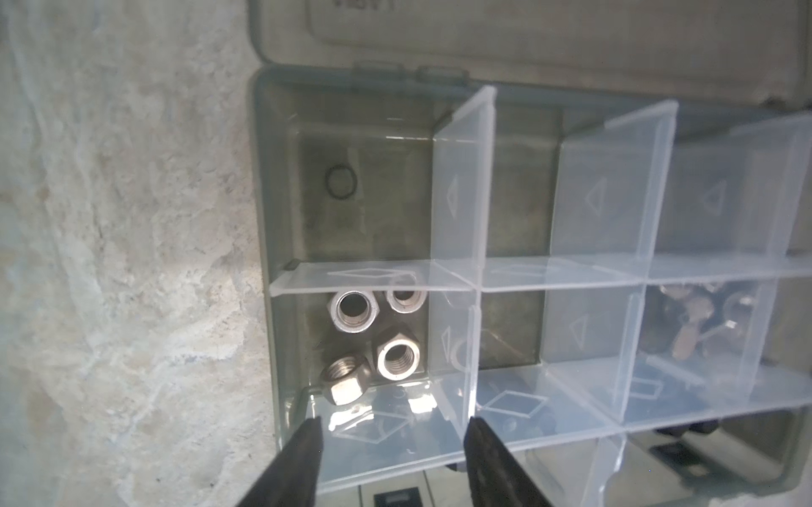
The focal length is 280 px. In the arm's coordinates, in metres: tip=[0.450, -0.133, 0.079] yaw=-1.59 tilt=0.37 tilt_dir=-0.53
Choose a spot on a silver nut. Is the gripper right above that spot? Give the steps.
Silver nut: pixel (348, 375)
Going straight down, the gripper lands at: (366, 348)
Error right in the image ~ -0.011 m
Error up in the image ~ -0.006 m
Image right, in the arm's axes = (cos(yaw), sin(yaw)) = (cos(-1.59), sin(-1.59)) = (-0.019, -1.000)
Image up, in the arm's axes = (-sin(yaw), cos(yaw)) = (1.000, -0.019)
Move = error right * image right + error up * image up = -0.011 * (-0.019, -1.000) + (-0.006) * (1.000, -0.019) = (-0.006, 0.011) m
Goal = tip + move = (0.450, -0.133) + (-0.006, 0.011) = (0.444, -0.122) m
Distance to move = sqrt((-0.006)**2 + 0.011**2) = 0.013 m
Lined up (within 0.02 m)? 0.013 < 0.02, so yes
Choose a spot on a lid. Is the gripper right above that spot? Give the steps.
Lid: pixel (717, 50)
Going straight down, the gripper lands at: (366, 348)
Error right in the image ~ 0.206 m
Error up in the image ~ 0.159 m
Image right, in the arm's axes = (cos(yaw), sin(yaw)) = (cos(-1.59), sin(-1.59)) = (-0.019, -1.000)
Image up, in the arm's axes = (-sin(yaw), cos(yaw)) = (1.000, -0.019)
Move = error right * image right + error up * image up = 0.206 * (-0.019, -1.000) + 0.159 * (1.000, -0.019) = (0.155, -0.209) m
Goal = tip + move = (0.450, -0.133) + (0.155, -0.209) = (0.605, -0.342) m
Distance to move = sqrt(0.155**2 + (-0.209)**2) = 0.260 m
Lined up (within 0.02 m)? 0.260 >= 0.02, so no
